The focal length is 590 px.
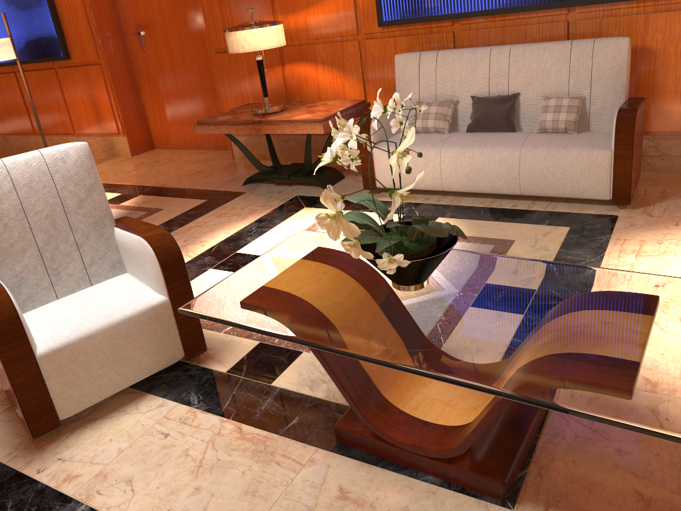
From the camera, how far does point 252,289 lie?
81.2 inches

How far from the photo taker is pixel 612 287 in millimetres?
1762

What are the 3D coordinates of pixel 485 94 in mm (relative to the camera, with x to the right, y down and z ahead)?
(1006, -949, 4081)

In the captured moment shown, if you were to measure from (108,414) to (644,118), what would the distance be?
3459mm

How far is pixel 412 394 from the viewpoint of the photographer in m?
2.02

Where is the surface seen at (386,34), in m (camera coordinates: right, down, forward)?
(0.36, -1.55, 4.63)

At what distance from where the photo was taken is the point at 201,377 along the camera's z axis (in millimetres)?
2472

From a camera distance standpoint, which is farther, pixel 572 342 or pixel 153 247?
pixel 153 247

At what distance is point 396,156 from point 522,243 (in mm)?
1882

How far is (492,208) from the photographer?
3.81m

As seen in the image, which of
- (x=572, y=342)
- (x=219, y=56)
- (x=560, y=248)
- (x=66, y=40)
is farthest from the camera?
(x=66, y=40)

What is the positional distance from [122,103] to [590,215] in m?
5.16

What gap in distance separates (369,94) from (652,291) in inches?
138

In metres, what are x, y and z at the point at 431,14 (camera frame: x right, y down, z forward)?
(0.67, -1.59, 4.31)

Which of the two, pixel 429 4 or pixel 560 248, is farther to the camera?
pixel 429 4

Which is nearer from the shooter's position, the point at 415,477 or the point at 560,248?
the point at 415,477

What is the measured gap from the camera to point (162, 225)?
172 inches

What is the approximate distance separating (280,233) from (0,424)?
1961 millimetres

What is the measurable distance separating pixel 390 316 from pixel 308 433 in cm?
60

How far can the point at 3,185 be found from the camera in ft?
7.70

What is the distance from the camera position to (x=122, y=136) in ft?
22.0

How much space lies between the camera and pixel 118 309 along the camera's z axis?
92.0 inches

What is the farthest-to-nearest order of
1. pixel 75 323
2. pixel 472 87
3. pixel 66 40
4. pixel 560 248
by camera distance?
pixel 66 40 > pixel 472 87 > pixel 560 248 > pixel 75 323
